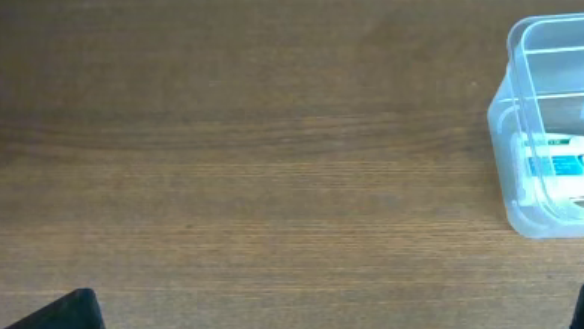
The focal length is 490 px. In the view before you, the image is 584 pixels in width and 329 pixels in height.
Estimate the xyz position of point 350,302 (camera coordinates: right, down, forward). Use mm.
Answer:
(41, 94, 335)

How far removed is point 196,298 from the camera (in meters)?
0.347

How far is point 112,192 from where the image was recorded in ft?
1.247

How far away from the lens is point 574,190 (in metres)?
0.308

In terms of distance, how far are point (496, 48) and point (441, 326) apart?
0.231 m

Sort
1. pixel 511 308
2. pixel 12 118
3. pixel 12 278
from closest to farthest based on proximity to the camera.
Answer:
pixel 511 308, pixel 12 278, pixel 12 118

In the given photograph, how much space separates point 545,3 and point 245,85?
0.274m

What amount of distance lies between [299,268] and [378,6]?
0.234 metres

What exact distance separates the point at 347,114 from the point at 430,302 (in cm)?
15.4

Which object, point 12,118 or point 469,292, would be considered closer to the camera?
point 469,292

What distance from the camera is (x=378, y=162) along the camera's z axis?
1.208 feet

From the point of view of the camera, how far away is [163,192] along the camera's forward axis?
0.376 metres

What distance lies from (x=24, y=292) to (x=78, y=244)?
46mm

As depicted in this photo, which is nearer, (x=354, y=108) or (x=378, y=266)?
(x=378, y=266)

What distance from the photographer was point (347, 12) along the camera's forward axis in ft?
1.373

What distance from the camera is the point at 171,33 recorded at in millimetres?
427

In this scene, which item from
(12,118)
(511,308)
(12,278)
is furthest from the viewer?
(12,118)

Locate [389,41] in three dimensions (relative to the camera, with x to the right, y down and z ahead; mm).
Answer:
(83, -105, 404)

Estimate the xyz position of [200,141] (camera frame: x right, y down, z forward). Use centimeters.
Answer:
(-7.0, -1.9, 38.8)

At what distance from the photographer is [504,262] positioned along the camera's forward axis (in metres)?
0.334

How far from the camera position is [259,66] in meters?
0.407

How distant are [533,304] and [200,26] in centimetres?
34.3
